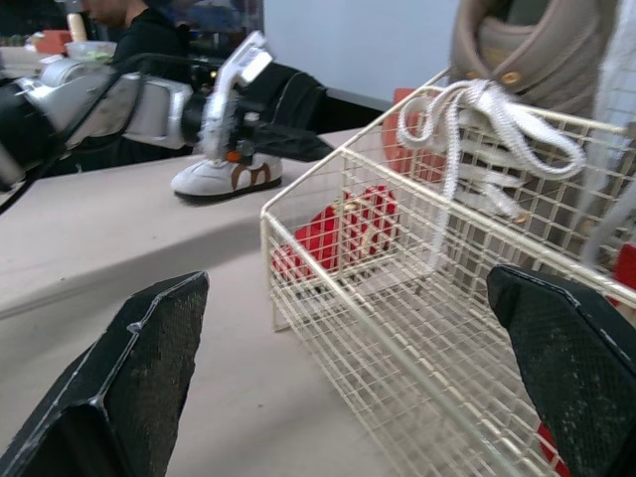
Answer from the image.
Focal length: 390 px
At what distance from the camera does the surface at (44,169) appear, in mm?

Looks like 284 mm.

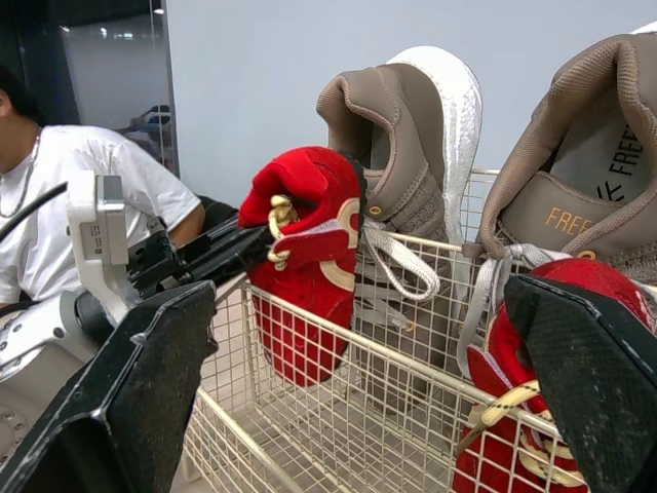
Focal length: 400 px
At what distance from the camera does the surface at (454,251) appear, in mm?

Looks like 235 mm.

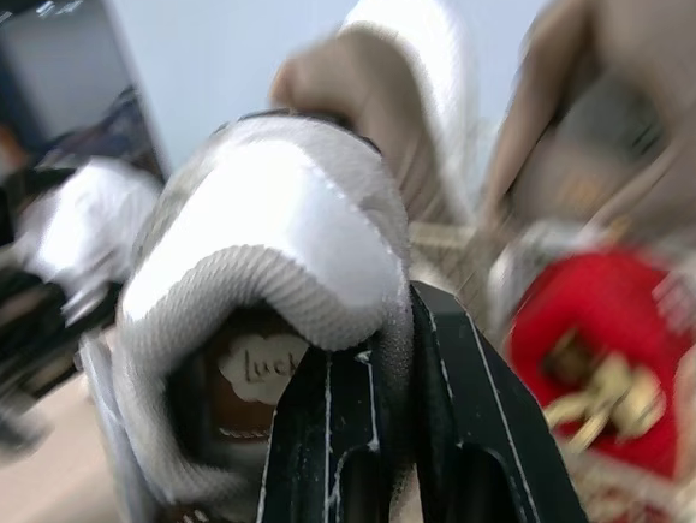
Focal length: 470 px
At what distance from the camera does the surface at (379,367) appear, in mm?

Looks like 68 mm.

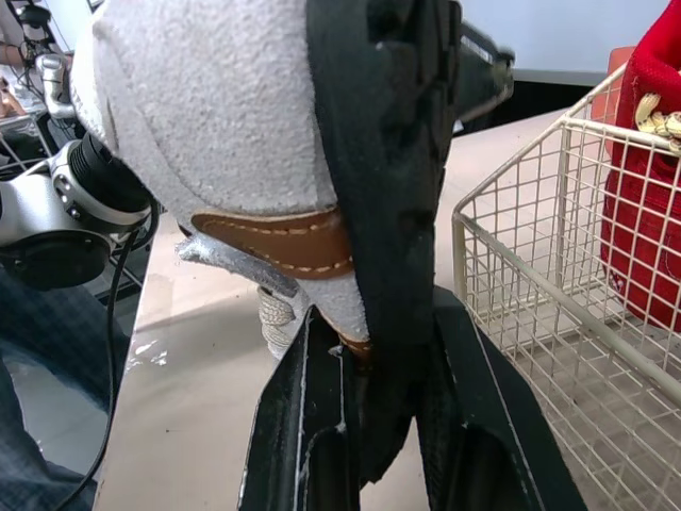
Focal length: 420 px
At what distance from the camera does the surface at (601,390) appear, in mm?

Looks like 201 mm.

